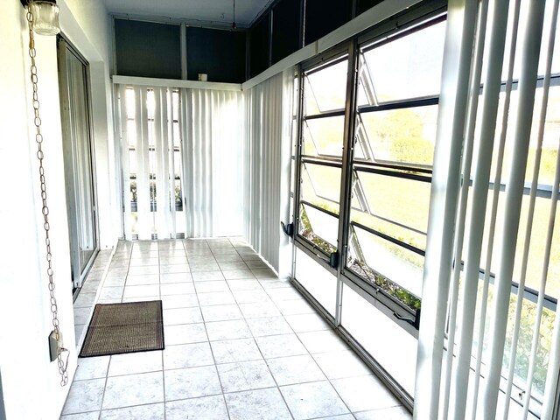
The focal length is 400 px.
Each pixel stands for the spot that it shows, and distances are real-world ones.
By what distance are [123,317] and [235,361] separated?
1.19 metres

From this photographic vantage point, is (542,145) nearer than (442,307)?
Yes

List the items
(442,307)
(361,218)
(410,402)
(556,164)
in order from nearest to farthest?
1. (556,164)
2. (442,307)
3. (410,402)
4. (361,218)

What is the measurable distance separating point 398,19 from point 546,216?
1.46 m

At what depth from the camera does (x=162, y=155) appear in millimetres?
5707

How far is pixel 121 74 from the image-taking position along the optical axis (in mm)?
5543

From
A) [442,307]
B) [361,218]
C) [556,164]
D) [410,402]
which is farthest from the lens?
[361,218]

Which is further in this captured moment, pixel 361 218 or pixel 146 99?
pixel 146 99

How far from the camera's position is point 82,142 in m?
4.05

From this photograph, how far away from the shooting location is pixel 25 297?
1.67 metres

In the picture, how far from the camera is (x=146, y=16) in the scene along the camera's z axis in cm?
545

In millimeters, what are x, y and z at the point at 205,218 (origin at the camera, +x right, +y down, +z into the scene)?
(-1134, 126, 6082)

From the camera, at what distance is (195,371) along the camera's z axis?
2.62 metres

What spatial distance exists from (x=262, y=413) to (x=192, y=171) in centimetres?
419

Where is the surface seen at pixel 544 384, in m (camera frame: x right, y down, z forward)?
(0.93, 0.61, 1.40)

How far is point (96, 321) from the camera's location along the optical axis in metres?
3.27

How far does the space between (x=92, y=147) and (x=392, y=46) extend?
3605 mm

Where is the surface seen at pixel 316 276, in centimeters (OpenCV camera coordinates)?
(35, 64, 382)

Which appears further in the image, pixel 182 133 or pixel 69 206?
pixel 182 133

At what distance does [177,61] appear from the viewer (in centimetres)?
575

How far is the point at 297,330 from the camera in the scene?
3.23 metres

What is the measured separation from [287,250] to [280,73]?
73.2 inches

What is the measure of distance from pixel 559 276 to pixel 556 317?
16 cm
